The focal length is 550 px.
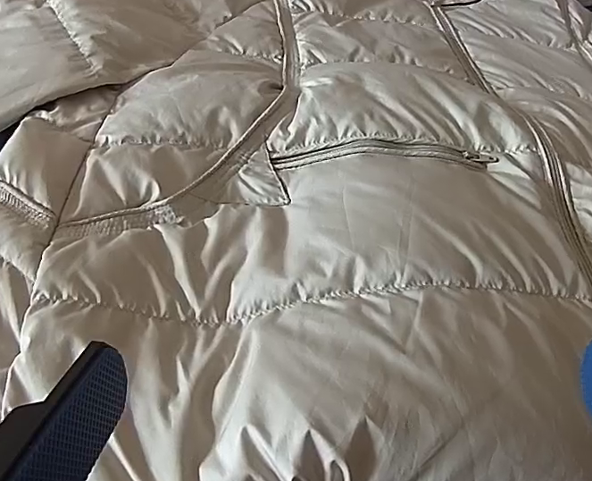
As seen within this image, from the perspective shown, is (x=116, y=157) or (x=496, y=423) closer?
(x=496, y=423)

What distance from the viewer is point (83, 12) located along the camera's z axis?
340 mm

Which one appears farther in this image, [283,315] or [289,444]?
[283,315]

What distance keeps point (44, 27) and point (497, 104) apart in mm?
307

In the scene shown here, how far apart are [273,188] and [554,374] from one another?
159 mm

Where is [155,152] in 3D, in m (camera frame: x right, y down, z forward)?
(-0.072, -0.044, 0.275)

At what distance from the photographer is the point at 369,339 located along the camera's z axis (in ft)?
0.646

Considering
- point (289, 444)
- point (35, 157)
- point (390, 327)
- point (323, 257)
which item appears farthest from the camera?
point (35, 157)

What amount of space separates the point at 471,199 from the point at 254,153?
0.378 feet

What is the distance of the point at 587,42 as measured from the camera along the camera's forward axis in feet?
1.548

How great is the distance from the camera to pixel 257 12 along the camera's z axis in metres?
0.408

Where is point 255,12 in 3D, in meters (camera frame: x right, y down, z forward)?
(-0.035, -0.179, 0.410)

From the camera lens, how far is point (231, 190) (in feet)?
0.903

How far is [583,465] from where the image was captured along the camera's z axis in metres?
0.185

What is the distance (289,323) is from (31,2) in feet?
1.034

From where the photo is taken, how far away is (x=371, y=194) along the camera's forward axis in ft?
0.835

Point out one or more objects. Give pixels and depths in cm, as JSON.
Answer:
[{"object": "beige quilted puffer jacket", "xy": [376, 231], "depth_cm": 23.5}]

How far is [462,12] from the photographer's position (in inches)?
18.66
